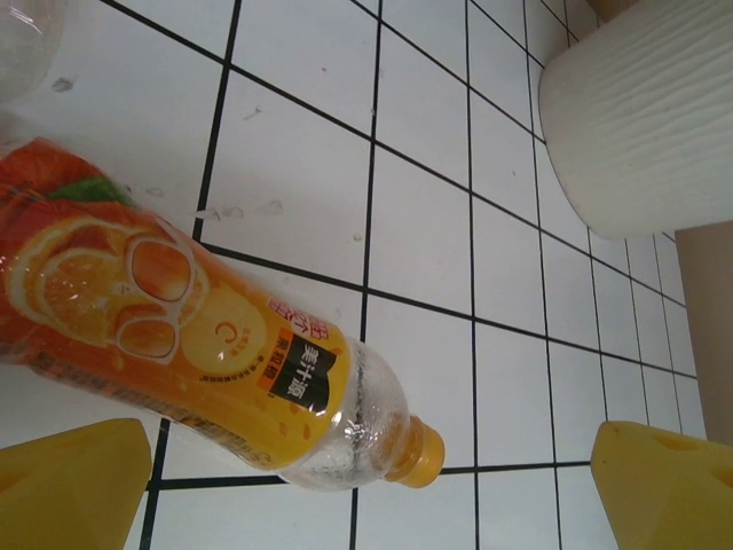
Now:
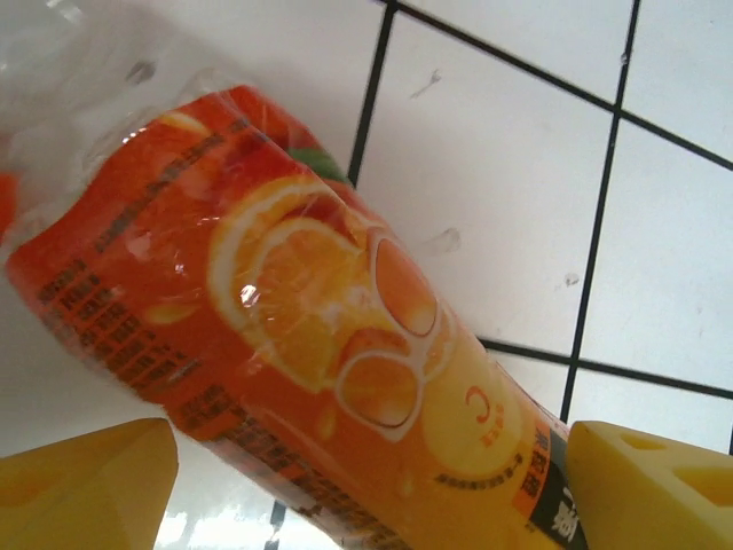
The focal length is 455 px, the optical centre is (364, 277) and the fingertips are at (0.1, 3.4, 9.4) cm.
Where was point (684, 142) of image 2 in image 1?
[416, 163]
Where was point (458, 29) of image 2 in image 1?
[270, 84]
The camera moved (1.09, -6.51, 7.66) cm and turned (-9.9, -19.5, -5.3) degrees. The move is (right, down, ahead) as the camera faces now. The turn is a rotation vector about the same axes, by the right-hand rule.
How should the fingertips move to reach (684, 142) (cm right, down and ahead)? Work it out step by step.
Match in image 1: (416, 163)
Lens distortion: small
Without the rotation = (416, 163) rotated by (9.9, 19.5, 5.3) degrees = (613, 70)
Parallax in y = 70 - 142 = -72 px
Pixels from centre = 70 - 277 = -207 px
Depth = (focal length * move down - pixels from centre * move ahead) / parallax = (455 * (-6.51) - (-207) * 7.66) / (-72) = (-2962.05 - (-1585.62)) / (-72) = -1376.43 / (-72) = 19.1 cm
Right of the camera: about 13.7 cm
Down from the camera: about -5.7 cm
Offset = (right, down, depth) - fingertips = (13.7, -5.7, 19.1) - (0.1, 3.4, 9.4) = (13.6, -9.1, 9.7) cm
Between the fingers? no
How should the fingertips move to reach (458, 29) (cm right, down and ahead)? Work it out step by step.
Match in image 1: (270, 84)
Lens distortion: small
Without the rotation = (270, 84) rotated by (9.9, 19.5, 5.3) degrees = (449, -18)
Parallax in y = -18 - 29 = -47 px
Pixels from centre = -18 - 277 = -295 px
Depth = (focal length * move down - pixels from centre * move ahead) / parallax = (455 * (-6.51) - (-295) * 7.66) / (-47) = (-2962.05 - (-2259.7)) / (-47) = -702.35 / (-47) = 14.9 cm
Right of the camera = (x - centre x) * depth / focal length = (458 - 364) * 14.9 / 455 = 3.1 cm
Down from the camera = (y - centre y) * depth / focal length = (29 - 277) * 14.9 / 455 = -8.1 cm
Offset = (right, down, depth) - fingertips = (3.1, -8.1, 14.9) - (0.1, 3.4, 9.4) = (3.0, -11.5, 5.5) cm
Between the fingers? no
